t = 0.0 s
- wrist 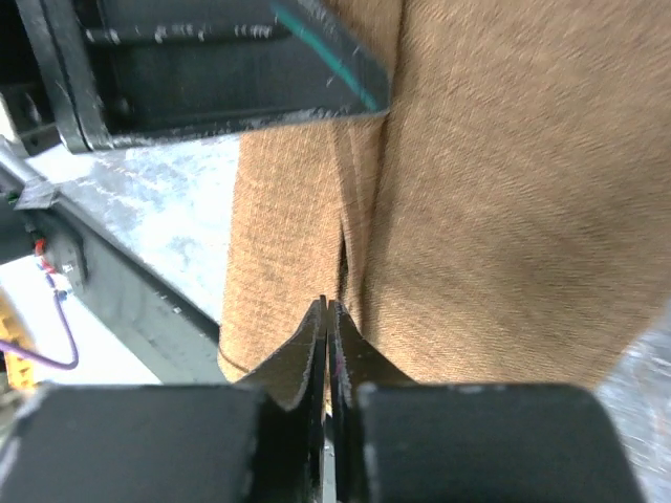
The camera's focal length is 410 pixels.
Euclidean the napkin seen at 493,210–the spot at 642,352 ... 0.062 m
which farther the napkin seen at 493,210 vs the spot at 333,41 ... the napkin seen at 493,210
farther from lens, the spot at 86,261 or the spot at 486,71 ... the spot at 86,261
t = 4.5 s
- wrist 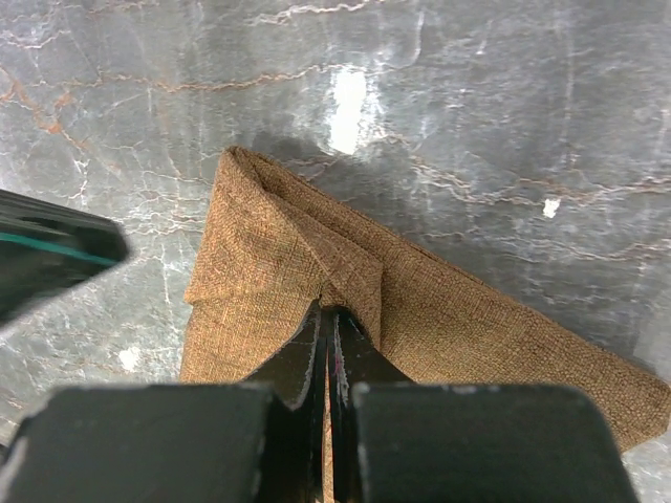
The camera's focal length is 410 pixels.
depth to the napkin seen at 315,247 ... 0.133 m
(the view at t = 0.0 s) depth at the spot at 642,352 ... 0.124 m
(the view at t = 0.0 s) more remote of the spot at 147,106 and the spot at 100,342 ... the spot at 100,342
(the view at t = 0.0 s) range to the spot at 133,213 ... 0.290 m
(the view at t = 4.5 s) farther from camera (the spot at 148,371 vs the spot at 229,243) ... the spot at 148,371
